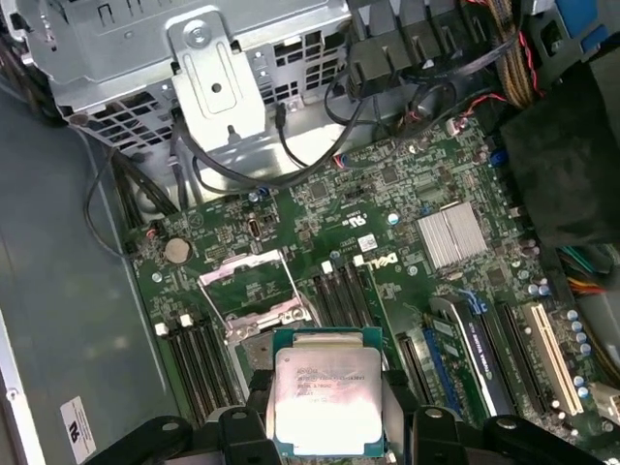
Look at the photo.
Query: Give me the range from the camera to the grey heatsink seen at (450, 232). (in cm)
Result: 29.9 cm
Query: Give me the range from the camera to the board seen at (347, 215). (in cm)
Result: 31.0 cm
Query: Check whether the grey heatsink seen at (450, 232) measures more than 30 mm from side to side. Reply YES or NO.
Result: YES
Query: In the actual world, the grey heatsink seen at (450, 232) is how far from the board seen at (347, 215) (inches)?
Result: 3.2 in
